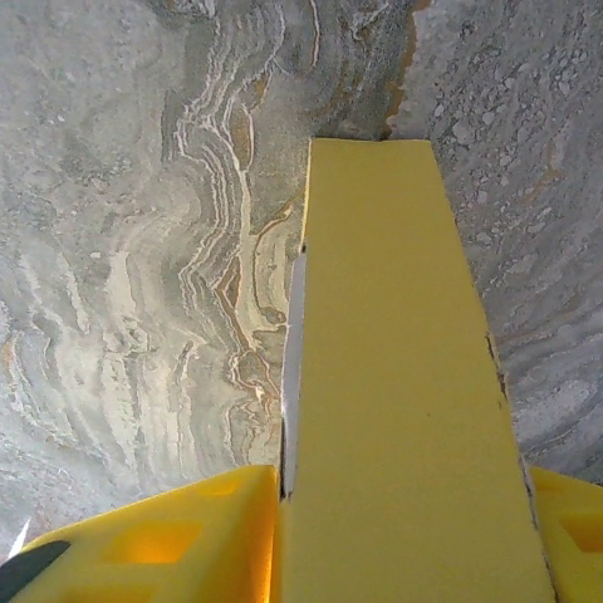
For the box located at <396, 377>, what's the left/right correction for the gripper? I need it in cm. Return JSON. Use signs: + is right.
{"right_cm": 0.3}
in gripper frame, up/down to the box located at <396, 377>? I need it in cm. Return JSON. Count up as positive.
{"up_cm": 2.9}
